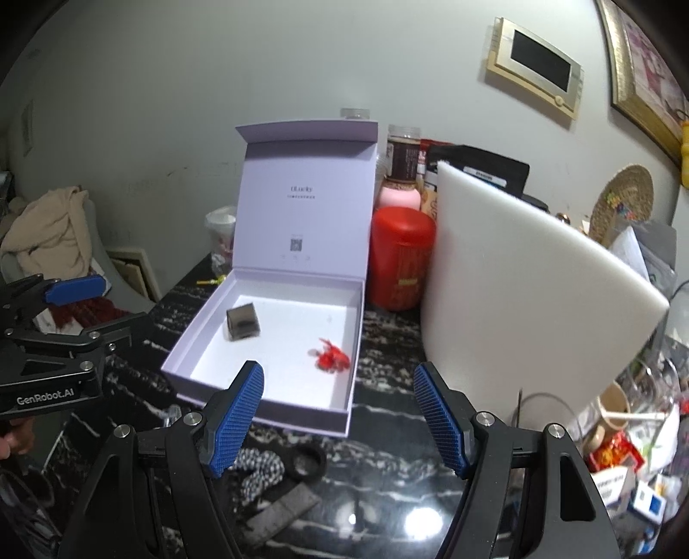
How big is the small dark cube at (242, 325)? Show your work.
Real size ~ 4.7 cm
Edge pixels: (238, 306), (245, 338)
Apparent size = sqrt((245 - 238)**2 + (338 - 306)**2) = 33 px
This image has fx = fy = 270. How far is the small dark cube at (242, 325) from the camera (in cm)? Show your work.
Distance from the camera = focal length * real size / apparent size = 270 * 4.7 / 33 = 38.5 cm
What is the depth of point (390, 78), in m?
0.39
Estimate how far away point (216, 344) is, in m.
0.36
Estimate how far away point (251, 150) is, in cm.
39.5
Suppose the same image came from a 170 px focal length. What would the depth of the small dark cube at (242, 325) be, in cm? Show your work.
Distance from the camera = focal length * real size / apparent size = 170 * 4.7 / 33 = 24.2 cm
